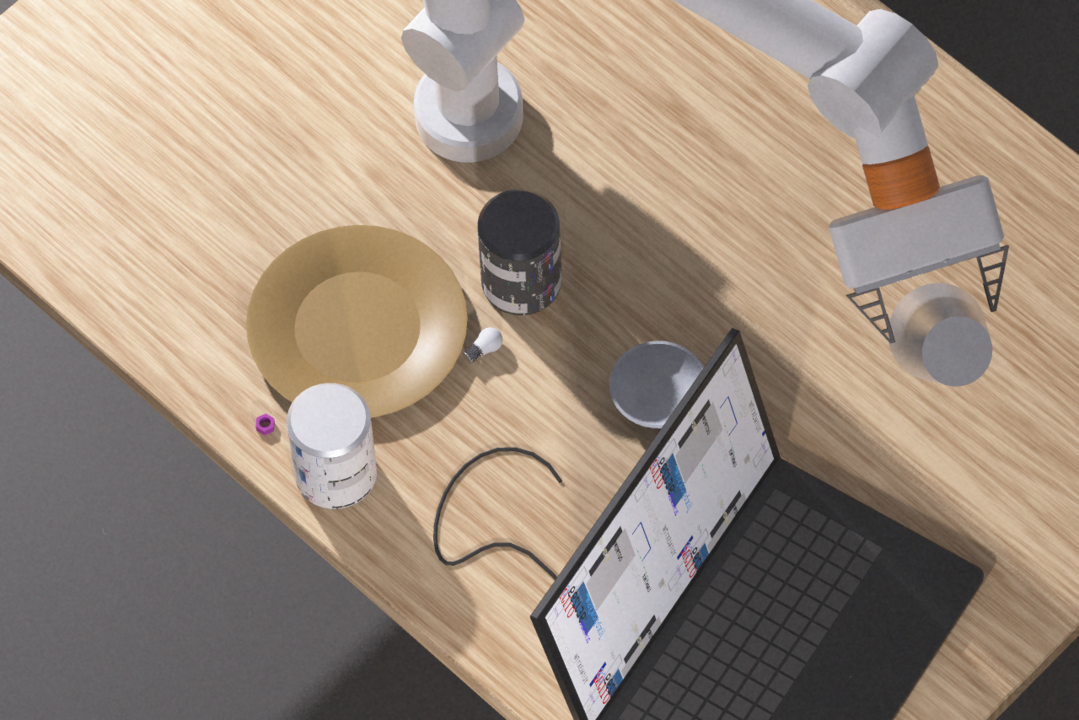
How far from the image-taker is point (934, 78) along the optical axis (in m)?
4.193

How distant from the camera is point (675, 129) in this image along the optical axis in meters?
4.173

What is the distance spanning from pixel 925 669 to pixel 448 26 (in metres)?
0.714

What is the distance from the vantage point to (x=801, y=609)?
154.43 inches

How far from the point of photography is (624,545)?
379.9 centimetres

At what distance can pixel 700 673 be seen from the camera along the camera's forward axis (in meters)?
3.897

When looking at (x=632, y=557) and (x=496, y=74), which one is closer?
(x=632, y=557)

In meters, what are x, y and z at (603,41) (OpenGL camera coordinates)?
(0.060, 0.301, -4.221)

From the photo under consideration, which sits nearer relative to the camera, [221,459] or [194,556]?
[221,459]

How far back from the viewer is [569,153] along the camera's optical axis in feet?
13.661

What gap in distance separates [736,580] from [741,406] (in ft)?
0.526

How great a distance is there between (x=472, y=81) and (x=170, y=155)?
1.053ft

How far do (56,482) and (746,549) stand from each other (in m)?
1.009

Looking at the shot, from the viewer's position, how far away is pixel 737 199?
13.570ft

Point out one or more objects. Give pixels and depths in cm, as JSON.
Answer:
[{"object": "can", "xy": [519, 251], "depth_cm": 398.8}, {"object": "laptop", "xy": [743, 582], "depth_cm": 393.7}]

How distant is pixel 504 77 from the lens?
4.164 meters

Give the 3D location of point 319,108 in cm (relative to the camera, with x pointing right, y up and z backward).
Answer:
(-20.7, 23.7, -419.3)

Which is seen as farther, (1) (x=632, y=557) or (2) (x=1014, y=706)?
(2) (x=1014, y=706)
